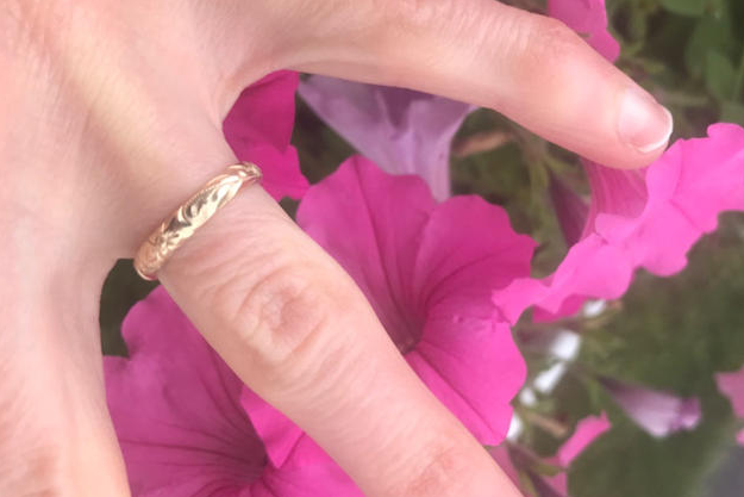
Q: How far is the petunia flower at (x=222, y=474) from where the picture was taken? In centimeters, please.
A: Its depth is about 21.6 cm.
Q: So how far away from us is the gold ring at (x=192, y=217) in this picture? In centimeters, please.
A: Its depth is about 19.3 cm.
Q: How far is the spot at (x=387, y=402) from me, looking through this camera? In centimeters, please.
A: Estimated at 19.2 cm.
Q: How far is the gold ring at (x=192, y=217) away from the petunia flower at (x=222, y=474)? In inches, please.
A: About 1.8 in, straight-line.
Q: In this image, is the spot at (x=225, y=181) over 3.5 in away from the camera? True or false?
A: true
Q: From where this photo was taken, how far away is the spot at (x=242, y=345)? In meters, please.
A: 0.194 m.
